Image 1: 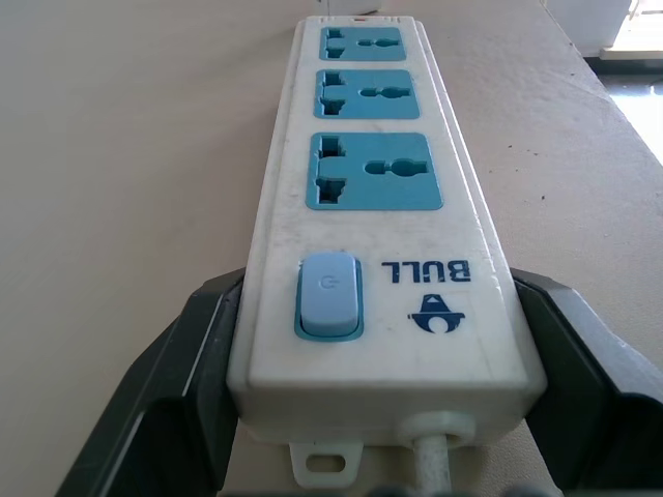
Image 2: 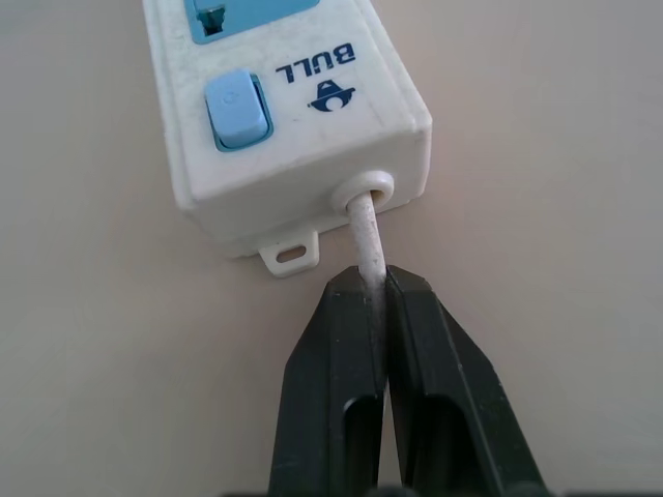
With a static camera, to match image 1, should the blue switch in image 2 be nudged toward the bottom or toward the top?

toward the bottom

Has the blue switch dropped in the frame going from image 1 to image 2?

no

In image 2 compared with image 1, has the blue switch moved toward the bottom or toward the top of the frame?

toward the top

